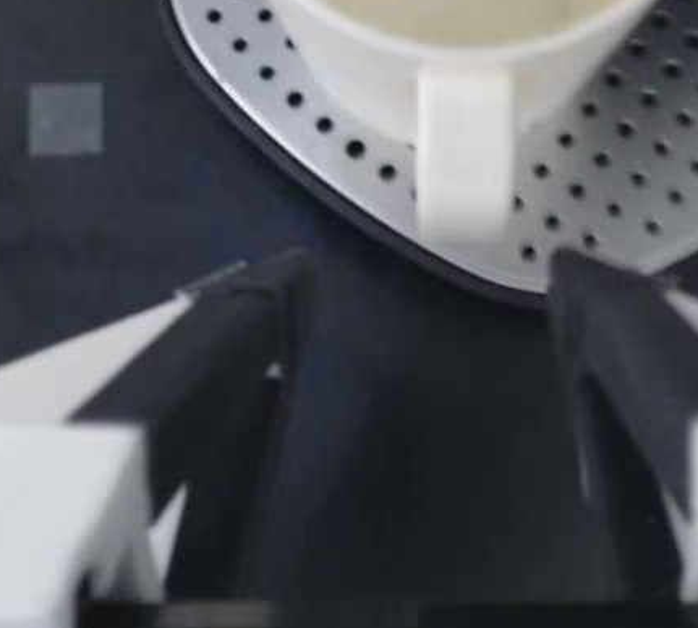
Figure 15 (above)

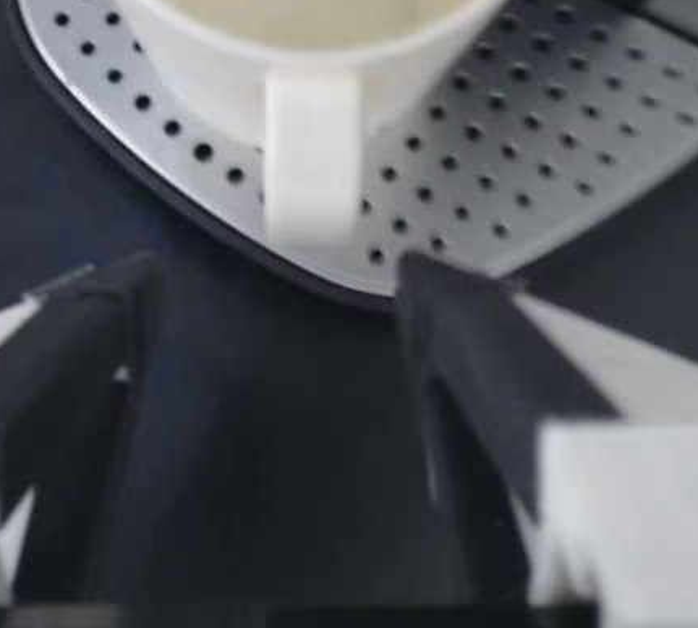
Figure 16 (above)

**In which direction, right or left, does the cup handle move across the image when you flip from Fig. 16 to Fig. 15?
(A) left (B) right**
B

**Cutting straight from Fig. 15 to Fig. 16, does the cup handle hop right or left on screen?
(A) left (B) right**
A

